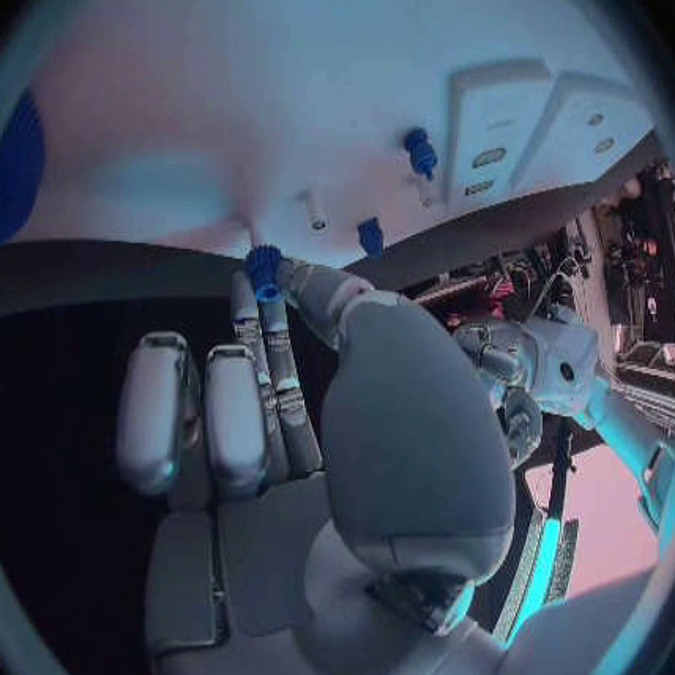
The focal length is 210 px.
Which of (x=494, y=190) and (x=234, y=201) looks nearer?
(x=234, y=201)

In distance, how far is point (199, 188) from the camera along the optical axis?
7.8 centimetres

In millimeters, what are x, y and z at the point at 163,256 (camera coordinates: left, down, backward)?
(122, -48, -116)

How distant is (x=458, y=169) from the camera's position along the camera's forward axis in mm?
111

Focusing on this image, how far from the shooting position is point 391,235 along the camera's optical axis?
215mm

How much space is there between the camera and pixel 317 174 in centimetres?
10.2

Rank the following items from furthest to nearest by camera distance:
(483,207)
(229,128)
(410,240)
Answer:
(410,240), (483,207), (229,128)

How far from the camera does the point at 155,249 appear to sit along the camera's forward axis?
10.6 cm

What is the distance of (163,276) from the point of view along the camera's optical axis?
137mm

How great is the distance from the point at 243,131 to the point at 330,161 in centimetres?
4.7

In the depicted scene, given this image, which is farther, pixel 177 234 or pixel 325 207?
pixel 325 207

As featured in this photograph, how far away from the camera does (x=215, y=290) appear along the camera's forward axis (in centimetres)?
20.3

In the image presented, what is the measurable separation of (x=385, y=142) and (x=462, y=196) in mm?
99

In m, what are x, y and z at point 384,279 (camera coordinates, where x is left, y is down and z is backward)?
(-0.096, -0.095, -0.430)

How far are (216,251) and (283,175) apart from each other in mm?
72

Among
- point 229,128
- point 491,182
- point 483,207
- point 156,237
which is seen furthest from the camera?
point 483,207

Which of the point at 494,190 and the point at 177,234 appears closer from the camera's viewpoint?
the point at 177,234

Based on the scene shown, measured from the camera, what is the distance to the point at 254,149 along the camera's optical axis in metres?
0.073

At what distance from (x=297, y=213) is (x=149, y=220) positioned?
0.292 ft

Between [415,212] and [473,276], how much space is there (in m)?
1.404

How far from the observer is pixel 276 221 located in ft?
0.429

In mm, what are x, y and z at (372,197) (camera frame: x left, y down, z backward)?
(-26, -80, -140)
